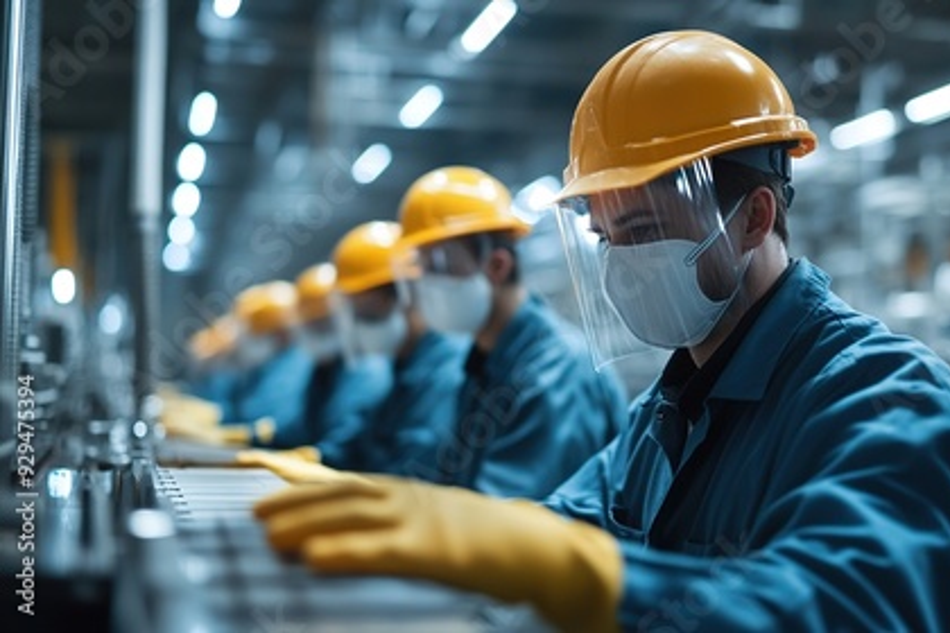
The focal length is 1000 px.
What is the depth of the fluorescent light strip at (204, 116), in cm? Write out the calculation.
Edges: (206, 91), (198, 136)
Actual span ≈ 41.8 cm
Apparent span = √((206 - 198)² + (136 - 91)²) = 46 px
Depth = focal length × actual span / apparent span = 1000 × 41.8 / 46 = 908.7 cm
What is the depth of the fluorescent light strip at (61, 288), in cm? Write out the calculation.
Edges: (63, 268), (63, 304)
Actual span ≈ 18.5 cm
Apparent span = 304 - 268 = 36 px
Depth = focal length × actual span / apparent span = 1000 × 18.5 / 36 = 513.9 cm
